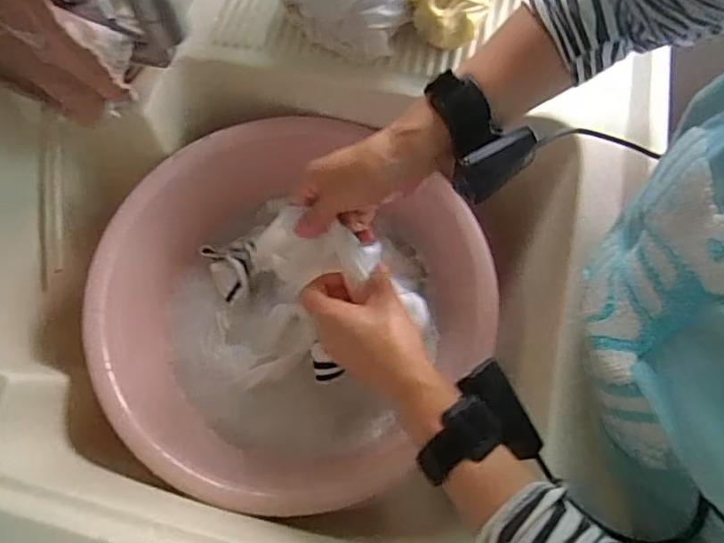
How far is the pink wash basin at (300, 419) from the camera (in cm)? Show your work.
Edges: (82, 315), (499, 315)
Actual span ~ 41.2 cm
Span in pixels = 499 - 82 = 417 px
Focal length ~ 580 px
Distance = focal length * actual span / span in pixels = 580 * 41.2 / 417 = 57.3 cm
